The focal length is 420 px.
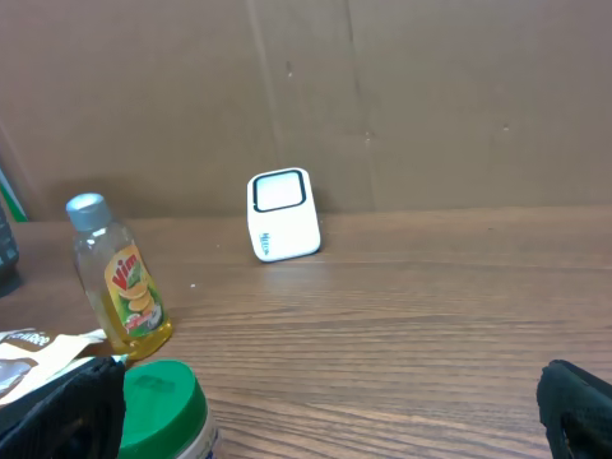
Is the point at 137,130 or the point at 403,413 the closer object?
the point at 403,413

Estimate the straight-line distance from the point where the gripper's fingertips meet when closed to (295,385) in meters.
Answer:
0.274

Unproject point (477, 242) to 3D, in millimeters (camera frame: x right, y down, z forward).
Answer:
(213, 17, 497)

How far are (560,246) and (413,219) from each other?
19.9cm

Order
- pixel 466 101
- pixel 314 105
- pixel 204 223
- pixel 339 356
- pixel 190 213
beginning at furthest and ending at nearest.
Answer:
pixel 190 213 → pixel 204 223 → pixel 314 105 → pixel 466 101 → pixel 339 356

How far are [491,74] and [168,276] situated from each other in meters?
0.502

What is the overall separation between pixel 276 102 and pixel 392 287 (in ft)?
1.134

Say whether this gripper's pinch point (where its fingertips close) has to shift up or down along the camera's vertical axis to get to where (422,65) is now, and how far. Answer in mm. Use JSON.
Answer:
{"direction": "up", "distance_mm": 250}

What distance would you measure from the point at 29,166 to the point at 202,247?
0.529m

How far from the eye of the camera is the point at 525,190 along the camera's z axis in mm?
548

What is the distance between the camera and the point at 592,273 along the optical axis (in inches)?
15.60

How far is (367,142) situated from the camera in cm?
60.6

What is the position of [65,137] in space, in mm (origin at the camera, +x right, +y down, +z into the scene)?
(-465, -180, 842)

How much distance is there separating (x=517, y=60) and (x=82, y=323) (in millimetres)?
613

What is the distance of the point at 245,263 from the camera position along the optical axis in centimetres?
57.1

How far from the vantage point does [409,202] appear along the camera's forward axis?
622mm

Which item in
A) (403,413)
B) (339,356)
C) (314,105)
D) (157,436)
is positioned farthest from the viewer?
(314,105)

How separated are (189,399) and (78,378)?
0.584 ft

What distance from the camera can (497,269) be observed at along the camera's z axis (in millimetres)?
438

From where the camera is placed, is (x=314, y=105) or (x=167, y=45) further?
(x=167, y=45)

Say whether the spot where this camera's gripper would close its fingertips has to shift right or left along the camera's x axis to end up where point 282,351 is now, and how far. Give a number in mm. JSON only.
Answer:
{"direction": "left", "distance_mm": 29}

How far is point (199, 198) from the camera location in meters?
0.780

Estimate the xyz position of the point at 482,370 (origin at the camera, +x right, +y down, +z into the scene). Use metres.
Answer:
(0.142, 0.113, 0.320)

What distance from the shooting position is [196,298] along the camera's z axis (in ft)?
1.677

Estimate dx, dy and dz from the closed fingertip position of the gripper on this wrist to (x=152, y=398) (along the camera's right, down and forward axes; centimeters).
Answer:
(-9.8, 6.6, 15.8)

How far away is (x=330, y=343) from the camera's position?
1.272 ft

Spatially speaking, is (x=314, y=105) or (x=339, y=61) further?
(x=314, y=105)
